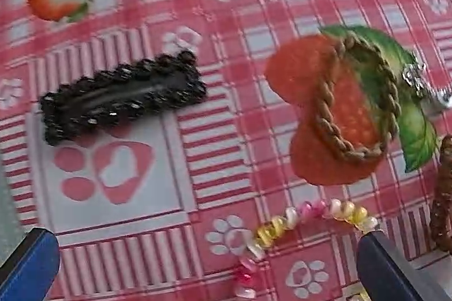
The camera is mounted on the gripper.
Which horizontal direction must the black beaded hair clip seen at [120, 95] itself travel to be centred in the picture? right
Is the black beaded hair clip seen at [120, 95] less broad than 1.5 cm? Nope.
